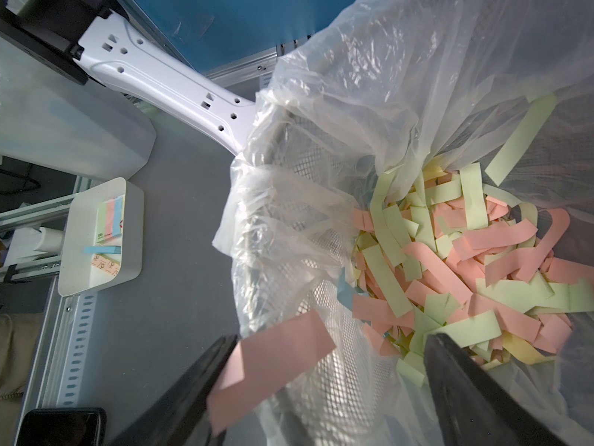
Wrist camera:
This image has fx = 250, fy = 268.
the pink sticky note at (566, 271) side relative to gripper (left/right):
right
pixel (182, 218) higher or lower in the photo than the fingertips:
higher
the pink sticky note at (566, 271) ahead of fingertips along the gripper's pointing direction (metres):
0.106
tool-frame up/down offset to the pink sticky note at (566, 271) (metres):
down: 0.052
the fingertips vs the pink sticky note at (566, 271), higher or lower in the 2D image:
lower
